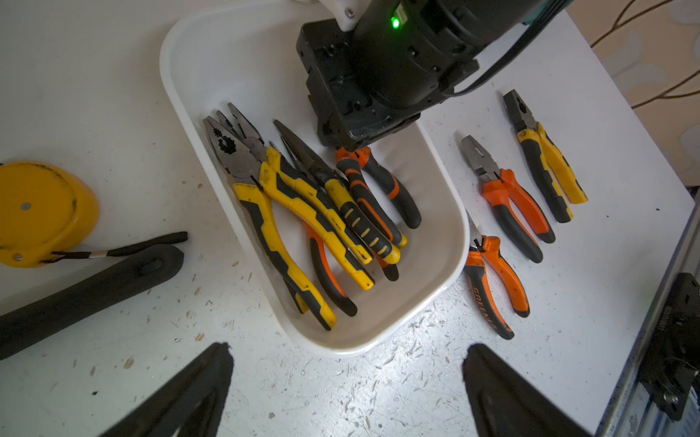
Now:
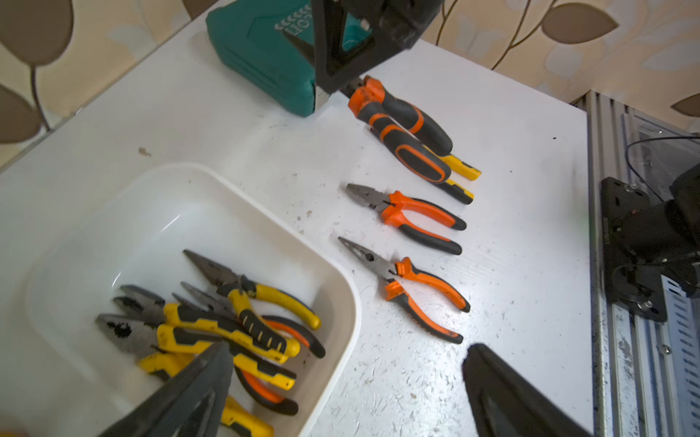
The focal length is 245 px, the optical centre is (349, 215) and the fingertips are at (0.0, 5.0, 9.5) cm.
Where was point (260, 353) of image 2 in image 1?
[349, 243]
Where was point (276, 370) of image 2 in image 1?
[359, 266]
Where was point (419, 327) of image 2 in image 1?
[477, 306]
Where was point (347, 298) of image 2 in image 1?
[451, 236]
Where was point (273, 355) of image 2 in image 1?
[360, 252]
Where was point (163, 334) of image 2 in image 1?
[266, 172]
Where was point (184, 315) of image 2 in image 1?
[283, 167]
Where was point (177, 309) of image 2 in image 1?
[280, 157]
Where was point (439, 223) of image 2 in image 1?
[529, 224]
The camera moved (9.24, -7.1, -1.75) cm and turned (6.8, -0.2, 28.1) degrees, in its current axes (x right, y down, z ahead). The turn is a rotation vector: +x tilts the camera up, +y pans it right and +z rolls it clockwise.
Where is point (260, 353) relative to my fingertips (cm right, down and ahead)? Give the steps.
Same point in image 1: (349, 243)
Lens distortion: small
Corrected for the turn = (349, 243) rotated by (-6.8, 0.2, -28.1) degrees = (370, 268)
Shift in x = 370 − 260 = 110 px
Pixels from centre = 370 − 349 = 21 px
Depth = (focal length × move right − pixels from centre × move ahead) / shift = (245 × 9.24 − 21 × (-1.75)) / 110 = (2263.8 − (-36.75)) / 110 = 2300.55 / 110 = 20.9 cm
Right of the camera ≈ -7.6 cm
Down from the camera ≈ 11.0 cm
From the fingertips = (right, down, depth) − fingertips = (-7.6, 11.0, 20.9) − (0.0, 5.0, 9.5) = (-7.6, 6.0, 11.4) cm
Is that point where the fingertips would close? no
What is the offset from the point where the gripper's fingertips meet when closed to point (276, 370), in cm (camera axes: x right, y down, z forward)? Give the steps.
Same point in image 1: (359, 266)
Lens distortion: small
Corrected for the turn = (359, 266) rotated by (-6.8, 0.2, -28.1) degrees = (391, 285)
Shift in x = 391 − 276 = 115 px
Pixels from centre = 391 − 349 = 42 px
Depth = (focal length × move right − pixels from centre × move ahead) / shift = (245 × 9.24 − 42 × (-1.75)) / 115 = (2263.8 − (-73.5)) / 115 = 2337.3 / 115 = 20.3 cm
Right of the camera ≈ -6.1 cm
Down from the camera ≈ 12.0 cm
From the fingertips = (right, down, depth) − fingertips = (-6.1, 12.0, 20.3) − (0.0, 5.0, 9.5) = (-6.1, 7.0, 10.8) cm
Is that point where the fingertips would close? no
